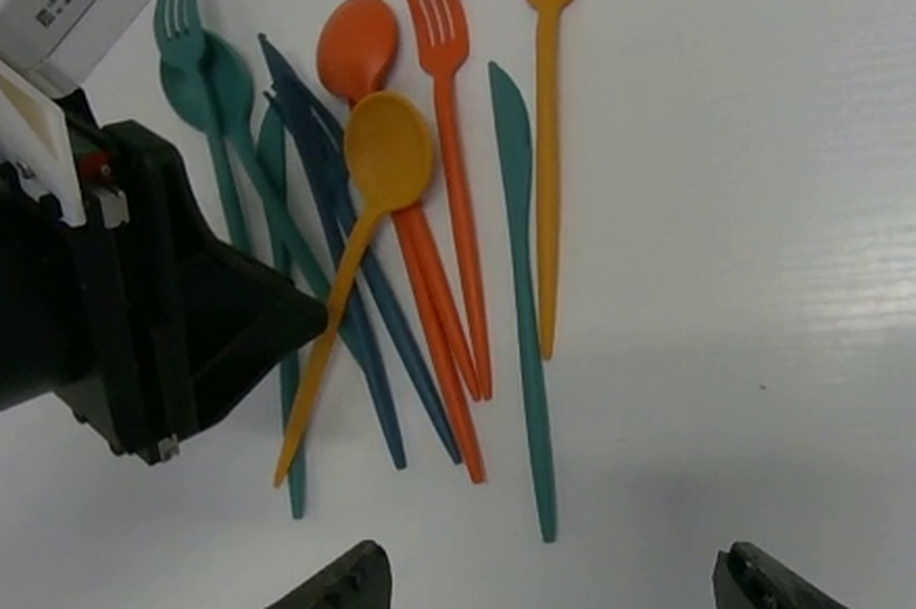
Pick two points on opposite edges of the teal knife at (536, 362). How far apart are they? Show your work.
Real size ≈ 18.2 cm
Opposite edges: (506, 72), (555, 539)
Size in pixels = √((555 − 506)² + (539 − 72)²) = 470 px
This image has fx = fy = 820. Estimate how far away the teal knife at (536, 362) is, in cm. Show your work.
Depth = focal length × real size ÷ size in pixels = 820 × 18.2 ÷ 470 = 31.8 cm
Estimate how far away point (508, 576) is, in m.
0.338
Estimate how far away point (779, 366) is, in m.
0.286
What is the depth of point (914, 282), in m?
0.267
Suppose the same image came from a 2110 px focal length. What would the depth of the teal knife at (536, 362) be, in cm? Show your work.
Depth = focal length × real size ÷ size in pixels = 2110 × 18.2 ÷ 470 = 81.7 cm
